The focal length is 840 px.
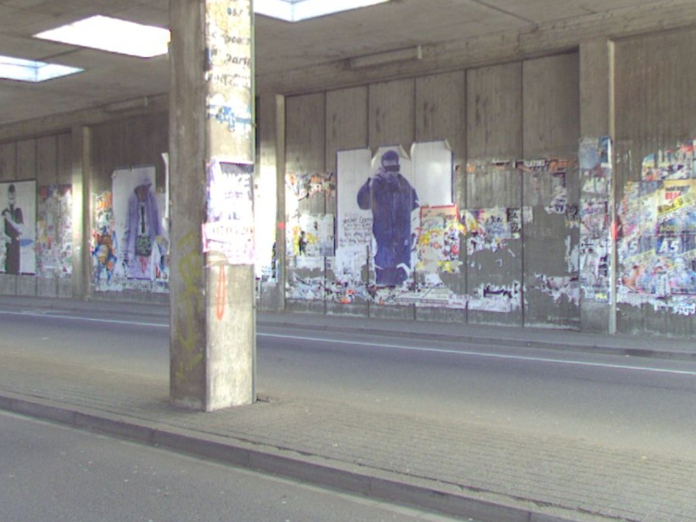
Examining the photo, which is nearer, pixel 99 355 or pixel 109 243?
pixel 99 355

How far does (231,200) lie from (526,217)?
831 cm

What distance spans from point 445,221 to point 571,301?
106 inches

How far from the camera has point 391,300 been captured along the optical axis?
15.8m

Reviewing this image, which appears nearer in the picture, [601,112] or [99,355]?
[99,355]

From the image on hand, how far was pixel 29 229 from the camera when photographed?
23.9 m

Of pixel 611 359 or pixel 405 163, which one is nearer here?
pixel 611 359

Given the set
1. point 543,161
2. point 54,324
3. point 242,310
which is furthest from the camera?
point 54,324

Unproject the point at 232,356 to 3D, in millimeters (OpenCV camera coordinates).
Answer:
(-939, 745, 6767)

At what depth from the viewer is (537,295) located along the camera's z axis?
14018 millimetres

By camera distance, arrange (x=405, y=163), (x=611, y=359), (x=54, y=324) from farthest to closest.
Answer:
(x=54, y=324) → (x=405, y=163) → (x=611, y=359)

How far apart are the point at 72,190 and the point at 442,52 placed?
11.7m

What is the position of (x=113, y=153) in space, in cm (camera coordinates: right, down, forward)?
(-600, -268, 2122)

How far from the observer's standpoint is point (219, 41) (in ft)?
21.9

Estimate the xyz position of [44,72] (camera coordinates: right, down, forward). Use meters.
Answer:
(-6.51, -3.92, 17.61)

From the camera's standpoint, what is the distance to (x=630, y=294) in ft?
42.6

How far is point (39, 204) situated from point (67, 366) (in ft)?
50.8

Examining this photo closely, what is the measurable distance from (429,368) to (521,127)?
5.68 m

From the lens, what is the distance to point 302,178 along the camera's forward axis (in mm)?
17069

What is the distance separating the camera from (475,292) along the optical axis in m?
14.7

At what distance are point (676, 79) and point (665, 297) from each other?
315 centimetres

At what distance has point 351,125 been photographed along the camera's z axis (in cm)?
1639

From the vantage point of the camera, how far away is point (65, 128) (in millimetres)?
22238
